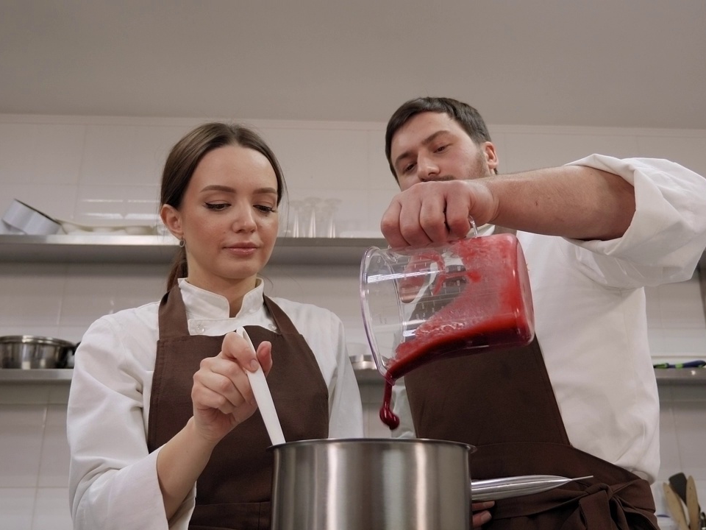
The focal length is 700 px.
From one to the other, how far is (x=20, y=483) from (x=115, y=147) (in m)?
1.40

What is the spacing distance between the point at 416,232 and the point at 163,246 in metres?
2.02

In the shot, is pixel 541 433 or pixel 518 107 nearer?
pixel 541 433

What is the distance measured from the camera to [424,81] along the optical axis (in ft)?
9.25

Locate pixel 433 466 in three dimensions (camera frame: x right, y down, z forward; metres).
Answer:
(0.08, 0.19, 0.66)

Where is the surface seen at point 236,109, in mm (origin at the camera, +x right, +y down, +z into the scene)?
(-504, -676, 3063)

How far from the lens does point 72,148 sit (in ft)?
10.2

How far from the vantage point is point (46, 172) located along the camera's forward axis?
10.1 feet

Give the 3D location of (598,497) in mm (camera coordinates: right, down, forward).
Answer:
(349, 331, 969)

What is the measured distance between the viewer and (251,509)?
3.53 ft

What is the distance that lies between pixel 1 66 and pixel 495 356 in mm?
2454

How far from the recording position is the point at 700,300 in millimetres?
2879

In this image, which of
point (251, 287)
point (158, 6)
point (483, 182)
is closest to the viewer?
point (483, 182)

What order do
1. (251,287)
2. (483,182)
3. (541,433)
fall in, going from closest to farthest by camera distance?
(483,182), (541,433), (251,287)

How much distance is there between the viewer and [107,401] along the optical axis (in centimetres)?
109

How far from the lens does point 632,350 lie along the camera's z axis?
1129 mm

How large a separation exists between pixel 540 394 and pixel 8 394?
229 cm

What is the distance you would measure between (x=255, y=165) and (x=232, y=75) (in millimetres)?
1641

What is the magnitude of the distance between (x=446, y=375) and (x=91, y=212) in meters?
2.23

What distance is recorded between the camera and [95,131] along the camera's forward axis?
3.14 m

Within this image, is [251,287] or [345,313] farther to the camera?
[345,313]

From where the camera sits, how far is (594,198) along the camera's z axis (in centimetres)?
88

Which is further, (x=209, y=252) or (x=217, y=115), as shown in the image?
(x=217, y=115)
